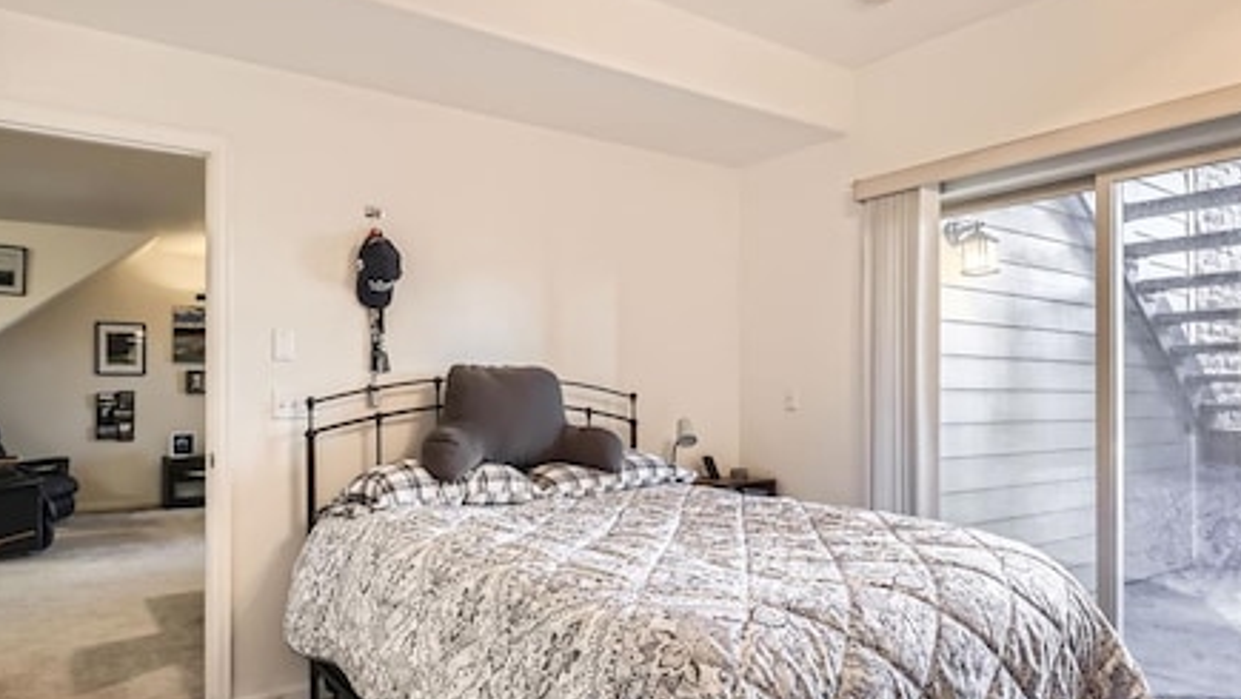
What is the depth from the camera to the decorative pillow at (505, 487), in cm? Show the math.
Edge pixels: (463, 492), (540, 489)
Actual size parallel to the image plane: about 28.5 cm
Size in pixels = sqrt((540 - 463)^2 + (492 - 489)^2) = 77 px
Focal length: about 840 px
Depth = focal length * actual size / size in pixels = 840 * 28.5 / 77 = 310.9 cm
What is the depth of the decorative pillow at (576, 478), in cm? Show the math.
Edge pixels: (532, 481), (623, 477)
Actual size parallel to the image plane: about 35.5 cm
Size in pixels = sqrt((623 - 532)^2 + (481 - 477)^2) = 91 px
Depth = focal length * actual size / size in pixels = 840 * 35.5 / 91 = 327.7 cm
